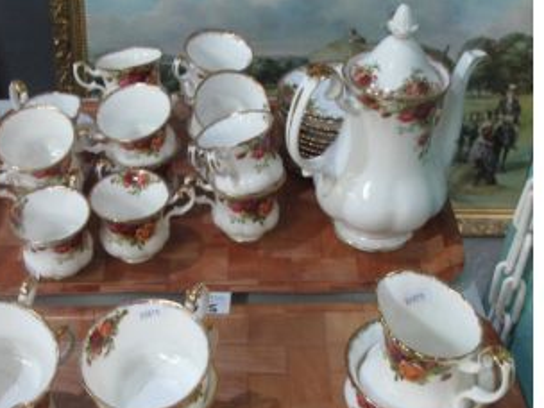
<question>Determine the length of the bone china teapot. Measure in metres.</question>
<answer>0.21m</answer>
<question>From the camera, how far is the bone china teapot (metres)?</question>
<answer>1.06m</answer>
